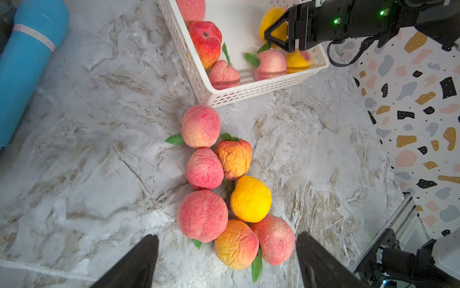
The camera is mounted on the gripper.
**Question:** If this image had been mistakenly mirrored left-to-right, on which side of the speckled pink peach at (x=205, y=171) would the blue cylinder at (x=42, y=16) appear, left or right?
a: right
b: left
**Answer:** a

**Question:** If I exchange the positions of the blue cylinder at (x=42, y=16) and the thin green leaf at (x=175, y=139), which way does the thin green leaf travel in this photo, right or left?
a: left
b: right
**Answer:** a

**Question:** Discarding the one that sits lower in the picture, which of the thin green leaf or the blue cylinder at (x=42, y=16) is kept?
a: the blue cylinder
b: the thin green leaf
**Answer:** a

